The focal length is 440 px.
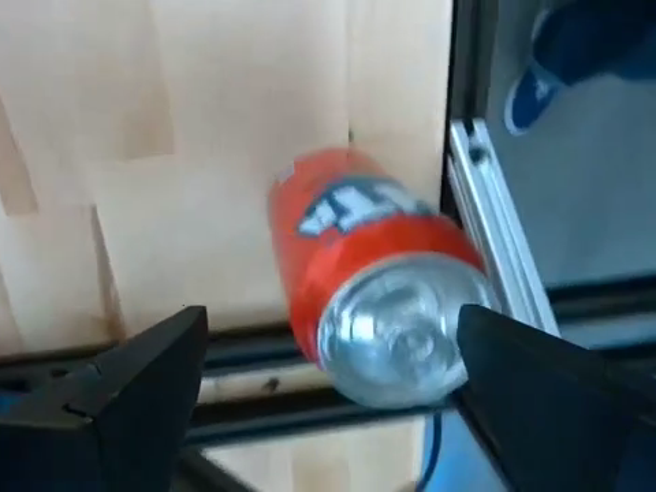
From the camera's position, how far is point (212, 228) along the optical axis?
0.778 ft

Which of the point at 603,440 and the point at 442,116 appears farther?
the point at 442,116

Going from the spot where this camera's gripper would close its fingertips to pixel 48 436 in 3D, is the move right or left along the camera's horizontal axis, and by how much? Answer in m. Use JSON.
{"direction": "left", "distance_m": 0.033}

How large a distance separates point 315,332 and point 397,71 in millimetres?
153

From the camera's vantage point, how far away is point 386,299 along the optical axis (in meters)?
0.130

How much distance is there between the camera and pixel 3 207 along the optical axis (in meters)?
0.209

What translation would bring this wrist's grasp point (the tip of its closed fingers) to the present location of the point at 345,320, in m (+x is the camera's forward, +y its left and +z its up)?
(0.020, -0.003, -0.002)

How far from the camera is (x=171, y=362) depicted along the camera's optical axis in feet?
0.264

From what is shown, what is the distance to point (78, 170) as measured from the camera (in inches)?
8.30

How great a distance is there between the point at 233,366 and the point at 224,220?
0.287 ft

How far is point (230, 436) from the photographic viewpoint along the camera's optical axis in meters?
0.272

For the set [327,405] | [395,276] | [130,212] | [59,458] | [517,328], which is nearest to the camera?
[59,458]

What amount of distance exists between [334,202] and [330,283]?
38mm

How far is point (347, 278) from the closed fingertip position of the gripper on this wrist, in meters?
0.022

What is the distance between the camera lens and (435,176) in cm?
25.3

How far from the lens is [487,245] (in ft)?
0.743

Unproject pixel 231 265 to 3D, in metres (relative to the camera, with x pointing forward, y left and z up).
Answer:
(0.248, 0.055, -0.011)

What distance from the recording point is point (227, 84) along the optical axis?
0.211 meters

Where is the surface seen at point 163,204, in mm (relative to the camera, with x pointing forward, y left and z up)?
(226, 87, 22)

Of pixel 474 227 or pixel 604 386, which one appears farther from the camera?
pixel 474 227

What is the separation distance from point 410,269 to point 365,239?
0.053 ft

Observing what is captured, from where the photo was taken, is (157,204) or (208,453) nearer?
(157,204)

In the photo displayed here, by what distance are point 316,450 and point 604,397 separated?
283 mm

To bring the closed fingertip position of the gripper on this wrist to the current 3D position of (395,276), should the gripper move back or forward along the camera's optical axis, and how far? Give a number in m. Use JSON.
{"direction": "forward", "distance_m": 0.019}

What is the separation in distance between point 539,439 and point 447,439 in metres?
0.290

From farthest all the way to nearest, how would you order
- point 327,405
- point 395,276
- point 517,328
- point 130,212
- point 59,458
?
1. point 327,405
2. point 130,212
3. point 395,276
4. point 517,328
5. point 59,458

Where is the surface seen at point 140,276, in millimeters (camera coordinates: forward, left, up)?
(239, 105, -17)
